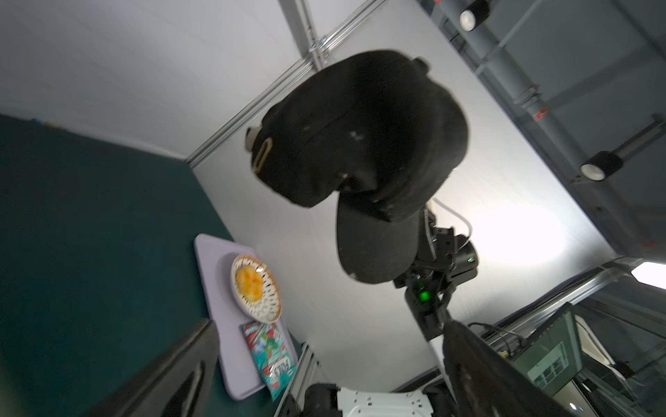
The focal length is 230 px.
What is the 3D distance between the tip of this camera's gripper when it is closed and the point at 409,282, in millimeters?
270

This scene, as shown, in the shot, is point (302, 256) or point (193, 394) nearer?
point (193, 394)

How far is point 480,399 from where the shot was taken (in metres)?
0.076

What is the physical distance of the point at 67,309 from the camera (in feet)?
1.064

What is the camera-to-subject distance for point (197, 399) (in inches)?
3.25

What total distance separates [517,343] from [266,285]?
71.4cm

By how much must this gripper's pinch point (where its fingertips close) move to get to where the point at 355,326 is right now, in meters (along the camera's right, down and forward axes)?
(0.086, 0.335, 0.675)

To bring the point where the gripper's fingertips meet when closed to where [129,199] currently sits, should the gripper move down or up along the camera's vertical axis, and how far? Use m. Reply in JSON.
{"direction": "up", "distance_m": 0.054}

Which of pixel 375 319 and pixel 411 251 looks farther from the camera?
pixel 375 319

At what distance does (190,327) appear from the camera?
0.466 m

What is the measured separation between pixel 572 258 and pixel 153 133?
1250 millimetres

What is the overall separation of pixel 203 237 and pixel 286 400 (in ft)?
1.423

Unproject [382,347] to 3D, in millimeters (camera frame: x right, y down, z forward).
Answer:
(172, 443, 757)

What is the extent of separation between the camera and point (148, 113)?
59.6cm

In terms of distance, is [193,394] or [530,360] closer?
[193,394]

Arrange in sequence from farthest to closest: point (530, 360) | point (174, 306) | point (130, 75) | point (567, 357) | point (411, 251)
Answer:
1. point (567, 357)
2. point (530, 360)
3. point (130, 75)
4. point (174, 306)
5. point (411, 251)

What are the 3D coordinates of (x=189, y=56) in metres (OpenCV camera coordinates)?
(-0.329, -0.318, 0.550)

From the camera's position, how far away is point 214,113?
2.435 ft

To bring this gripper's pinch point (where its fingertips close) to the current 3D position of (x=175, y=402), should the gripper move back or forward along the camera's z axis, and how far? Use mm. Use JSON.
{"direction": "back", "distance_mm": 17}

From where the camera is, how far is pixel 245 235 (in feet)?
2.717

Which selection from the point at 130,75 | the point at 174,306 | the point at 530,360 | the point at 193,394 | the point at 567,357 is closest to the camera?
the point at 193,394

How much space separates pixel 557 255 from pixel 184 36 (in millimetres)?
1117

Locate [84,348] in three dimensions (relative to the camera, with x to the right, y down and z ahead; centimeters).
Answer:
(-33.2, 18.7, 31.7)

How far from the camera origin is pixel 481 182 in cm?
72.4

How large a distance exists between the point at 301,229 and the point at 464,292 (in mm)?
549

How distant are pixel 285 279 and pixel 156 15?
71.2 cm

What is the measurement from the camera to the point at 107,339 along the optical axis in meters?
0.343
